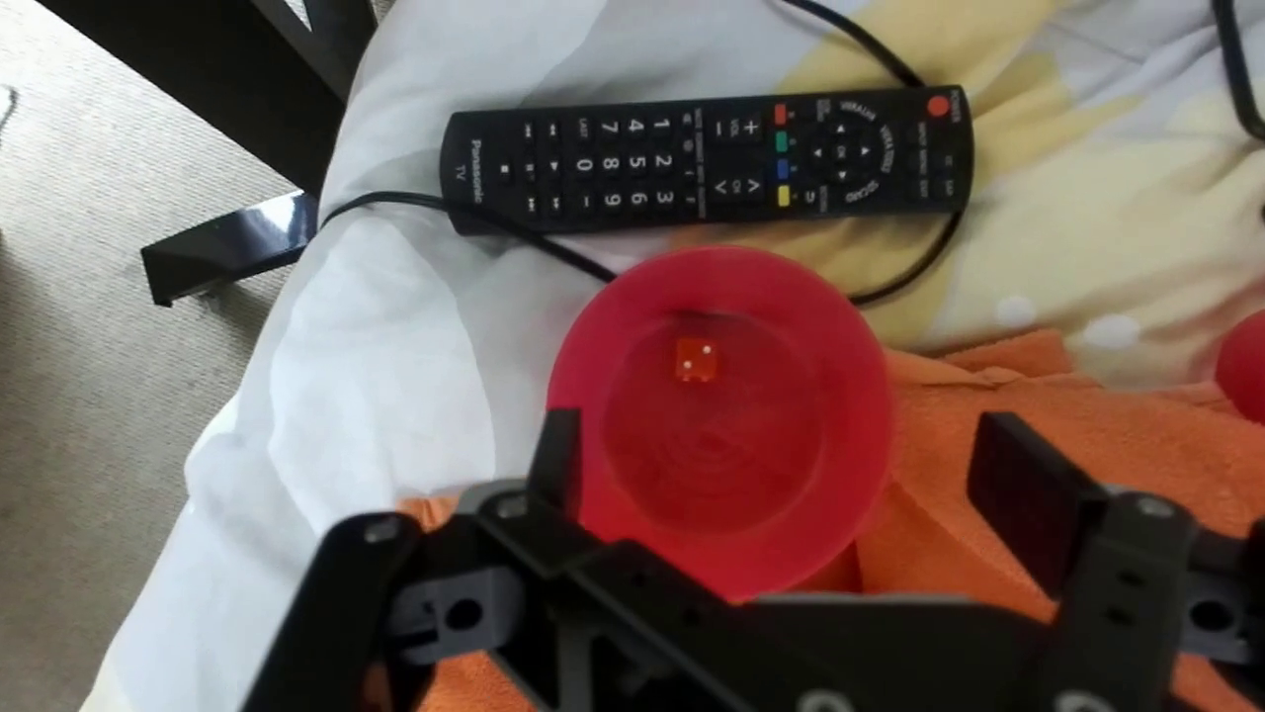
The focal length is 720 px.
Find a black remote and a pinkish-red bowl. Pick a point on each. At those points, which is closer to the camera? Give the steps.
Black remote: at (707, 160), depth ≈ 29.0 cm
Pinkish-red bowl: at (859, 436), depth ≈ 26.0 cm
Comparison: 26.0 < 29.0
Closer: pinkish-red bowl
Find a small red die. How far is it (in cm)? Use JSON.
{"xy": [697, 360], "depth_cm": 28.9}
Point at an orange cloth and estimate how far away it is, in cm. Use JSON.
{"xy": [1176, 436], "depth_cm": 24.6}
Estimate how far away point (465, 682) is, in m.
0.28
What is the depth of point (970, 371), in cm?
28.2
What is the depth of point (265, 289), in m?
1.01
